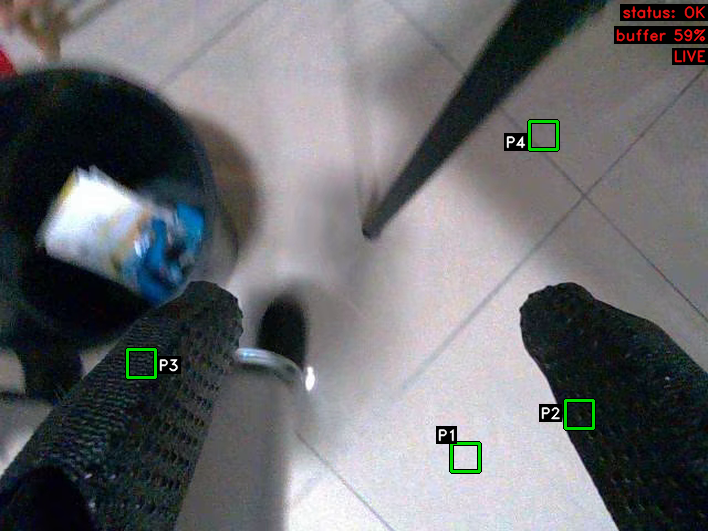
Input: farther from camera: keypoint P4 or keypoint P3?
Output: Keypoint P4.
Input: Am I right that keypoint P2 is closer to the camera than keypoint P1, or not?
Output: Yes.
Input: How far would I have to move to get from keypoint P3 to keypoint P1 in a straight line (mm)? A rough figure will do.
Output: 640 millimeters.
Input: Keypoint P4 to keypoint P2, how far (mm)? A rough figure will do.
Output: 652 millimeters.
